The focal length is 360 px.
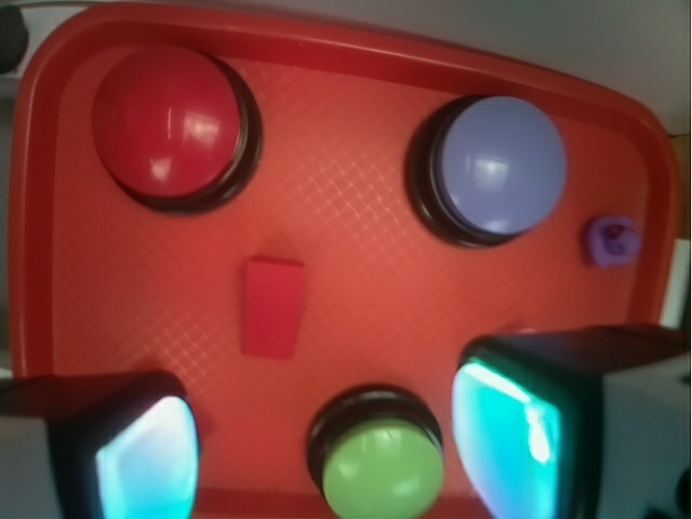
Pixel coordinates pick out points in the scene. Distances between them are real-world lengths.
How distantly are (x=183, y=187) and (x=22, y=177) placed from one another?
0.298 ft

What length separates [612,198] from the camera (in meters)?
0.215

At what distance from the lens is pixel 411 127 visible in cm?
19.7

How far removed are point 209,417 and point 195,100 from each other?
6.77 inches

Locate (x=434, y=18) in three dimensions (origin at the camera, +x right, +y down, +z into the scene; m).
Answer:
(0.059, -0.137, 0.190)

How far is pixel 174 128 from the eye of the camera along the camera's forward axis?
6.03 inches

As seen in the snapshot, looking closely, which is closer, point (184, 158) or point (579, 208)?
point (184, 158)

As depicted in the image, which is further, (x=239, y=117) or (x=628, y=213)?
(x=628, y=213)

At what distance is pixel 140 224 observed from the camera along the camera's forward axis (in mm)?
189

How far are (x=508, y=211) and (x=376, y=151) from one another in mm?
76

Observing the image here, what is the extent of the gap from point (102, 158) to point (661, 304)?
1.119 ft

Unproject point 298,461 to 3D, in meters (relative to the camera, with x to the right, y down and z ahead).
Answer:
(-0.018, 0.121, 0.216)

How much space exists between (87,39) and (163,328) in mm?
157

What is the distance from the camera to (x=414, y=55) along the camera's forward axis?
178mm

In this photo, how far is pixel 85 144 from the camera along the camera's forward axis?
0.181 meters

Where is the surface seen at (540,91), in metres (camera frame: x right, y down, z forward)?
(0.117, -0.096, 0.189)

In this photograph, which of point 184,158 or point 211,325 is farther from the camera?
point 211,325

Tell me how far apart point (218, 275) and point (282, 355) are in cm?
5.7

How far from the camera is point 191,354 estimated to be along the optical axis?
0.201 m

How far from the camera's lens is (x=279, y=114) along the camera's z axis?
0.189 m

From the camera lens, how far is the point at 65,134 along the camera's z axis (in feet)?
0.590
